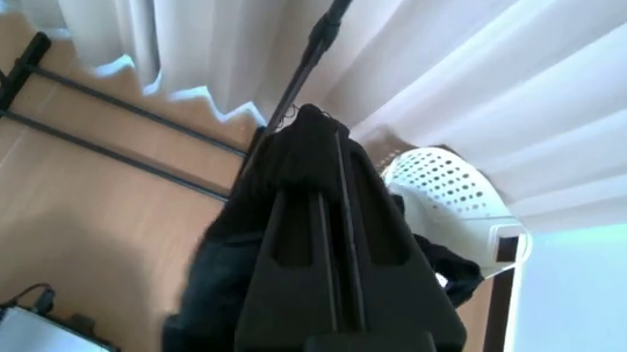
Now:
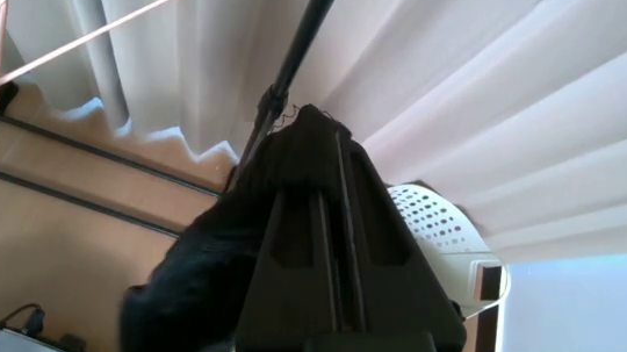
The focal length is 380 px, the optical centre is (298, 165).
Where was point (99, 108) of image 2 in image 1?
[129, 65]
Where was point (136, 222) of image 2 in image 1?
[164, 176]
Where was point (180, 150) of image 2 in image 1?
[206, 109]
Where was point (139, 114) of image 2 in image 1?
[170, 73]
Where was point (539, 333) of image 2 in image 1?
[554, 300]
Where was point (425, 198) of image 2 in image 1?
[448, 162]
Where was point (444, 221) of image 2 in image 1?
[465, 187]
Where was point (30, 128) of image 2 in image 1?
[63, 81]
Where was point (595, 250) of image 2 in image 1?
[617, 217]
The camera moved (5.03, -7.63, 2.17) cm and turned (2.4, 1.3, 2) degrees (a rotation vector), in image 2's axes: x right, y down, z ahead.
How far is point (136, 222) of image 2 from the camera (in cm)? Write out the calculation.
Same point in image 1: (164, 176)
Lens distortion: small
Corrected for the turn = (164, 176) rotated by (-2.4, -1.3, -2) degrees = (155, 197)
Shift in y = 197 - 222 = -25 px
Pixels from centre = 197 - 165 = 32 px
Depth = (focal length · move down - pixels from centre · move ahead) / shift = (380 · (-7.63) - 32 · 2.17) / (-25) = (-2899.4 - 69.44) / (-25) = -2968.84 / (-25) = 118.8 cm
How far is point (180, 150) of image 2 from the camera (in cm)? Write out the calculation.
Same point in image 1: (206, 109)
Lens distortion: small
Corrected for the turn = (206, 109) rotated by (-2.4, -1.3, -2) degrees = (196, 128)
Shift in y = 128 - 150 = -22 px
Pixels from centre = 128 - 165 = -37 px
Depth = (focal length · move down - pixels from centre · move ahead) / shift = (380 · (-7.63) - (-37) · 2.17) / (-22) = (-2899.4 - (-80.29)) / (-22) = -2819.11 / (-22) = 128.1 cm
